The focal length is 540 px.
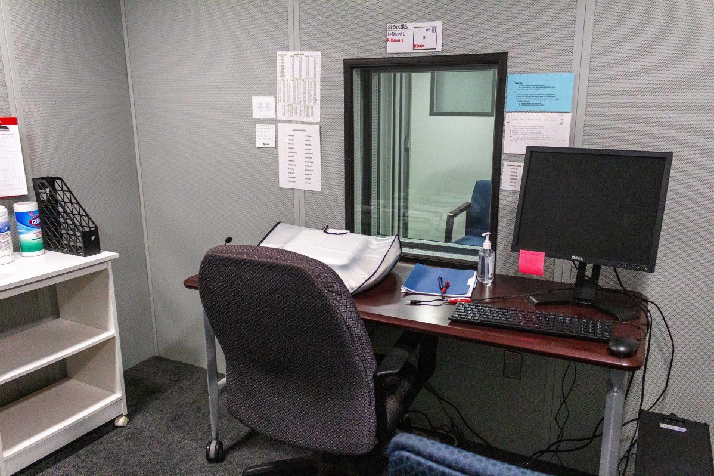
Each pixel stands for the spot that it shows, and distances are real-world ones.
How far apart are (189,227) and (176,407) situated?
841 mm

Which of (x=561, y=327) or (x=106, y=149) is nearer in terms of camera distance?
(x=561, y=327)

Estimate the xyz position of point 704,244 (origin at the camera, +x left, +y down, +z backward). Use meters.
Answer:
(-1.09, 0.02, -1.71)

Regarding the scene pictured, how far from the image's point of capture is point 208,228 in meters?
2.61

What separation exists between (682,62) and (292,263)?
1329mm

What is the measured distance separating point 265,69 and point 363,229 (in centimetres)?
79

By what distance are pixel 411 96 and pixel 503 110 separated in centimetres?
41

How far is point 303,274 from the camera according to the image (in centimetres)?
128

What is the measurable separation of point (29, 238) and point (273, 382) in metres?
1.27

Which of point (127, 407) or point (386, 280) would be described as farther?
point (127, 407)

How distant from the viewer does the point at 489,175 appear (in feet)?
6.68

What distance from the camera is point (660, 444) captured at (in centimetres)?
149

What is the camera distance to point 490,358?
6.92 ft

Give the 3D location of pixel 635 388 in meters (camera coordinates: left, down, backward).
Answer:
(-0.97, 0.53, -1.91)

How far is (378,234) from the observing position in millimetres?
2318

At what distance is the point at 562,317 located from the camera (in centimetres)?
157

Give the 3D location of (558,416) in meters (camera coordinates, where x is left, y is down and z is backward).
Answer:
(-0.76, 0.67, -2.04)

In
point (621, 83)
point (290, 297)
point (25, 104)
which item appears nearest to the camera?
point (290, 297)

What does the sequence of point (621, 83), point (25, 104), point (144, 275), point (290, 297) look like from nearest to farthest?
point (290, 297) < point (621, 83) < point (25, 104) < point (144, 275)

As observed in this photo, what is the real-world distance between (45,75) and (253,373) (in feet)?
5.37

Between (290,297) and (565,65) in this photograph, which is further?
(565,65)

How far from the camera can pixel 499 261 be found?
2027 millimetres

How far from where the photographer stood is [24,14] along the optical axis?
7.14 feet
